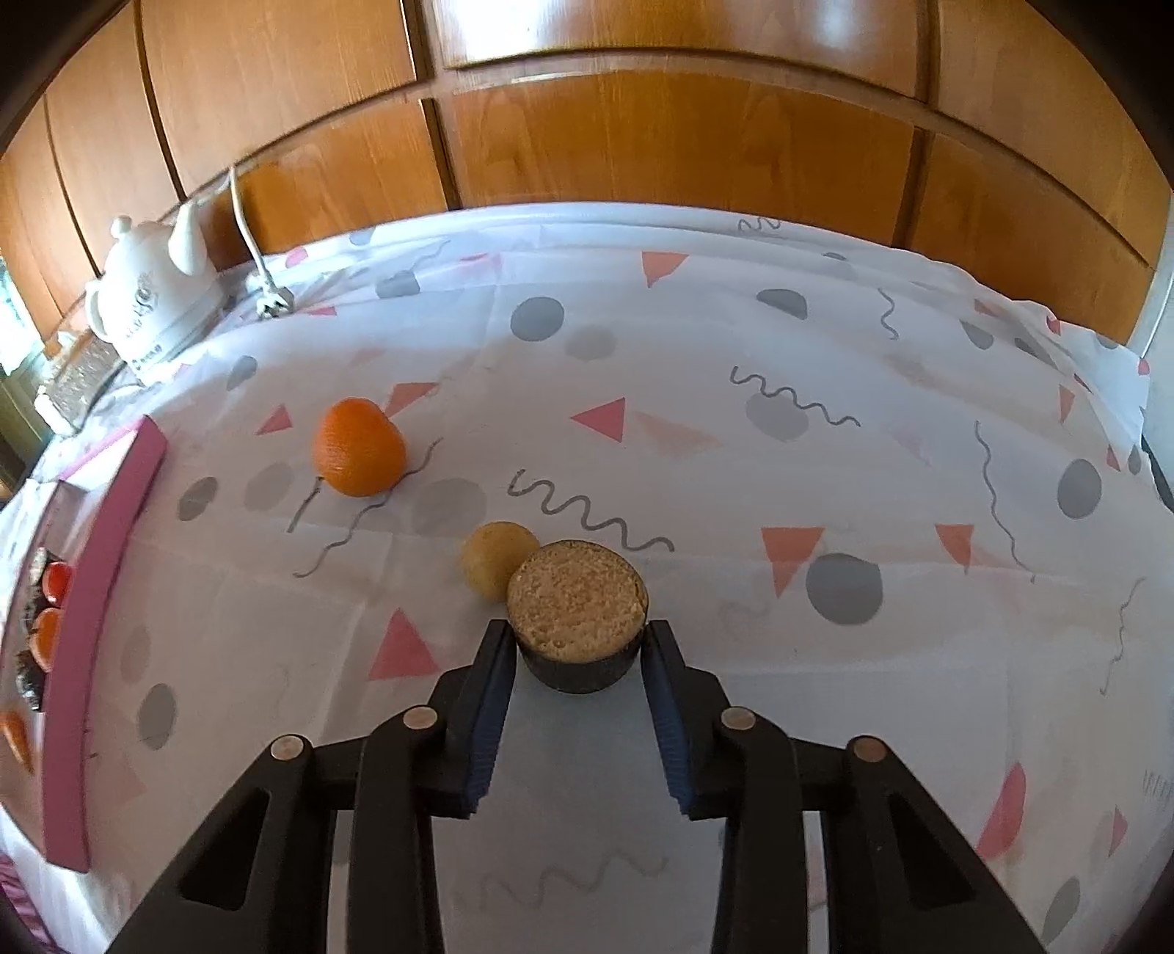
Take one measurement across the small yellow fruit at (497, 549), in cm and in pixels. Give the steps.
True size ≈ 2.4 cm
Endpoints: (472, 588), (516, 523)
Size in pixels = √((516 - 472)² + (588 - 523)²) = 78 px
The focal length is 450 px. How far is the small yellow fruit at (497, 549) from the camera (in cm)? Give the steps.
Distance = focal length × true size / size in pixels = 450 × 2.4 / 78 = 13.8 cm
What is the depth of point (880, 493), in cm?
15.6
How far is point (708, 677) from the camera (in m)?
0.087
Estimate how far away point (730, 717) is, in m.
0.073
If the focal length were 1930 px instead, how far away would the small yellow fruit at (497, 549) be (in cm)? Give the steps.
Distance = focal length × true size / size in pixels = 1930 × 2.4 / 78 = 59.4 cm
